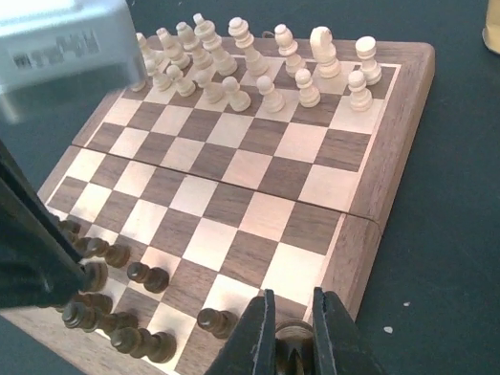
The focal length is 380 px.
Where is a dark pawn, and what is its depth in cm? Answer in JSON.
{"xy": [155, 278], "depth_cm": 23.1}
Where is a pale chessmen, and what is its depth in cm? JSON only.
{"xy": [365, 44], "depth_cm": 24.2}
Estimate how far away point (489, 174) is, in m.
0.232
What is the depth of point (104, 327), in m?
0.212
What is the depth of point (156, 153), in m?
0.300
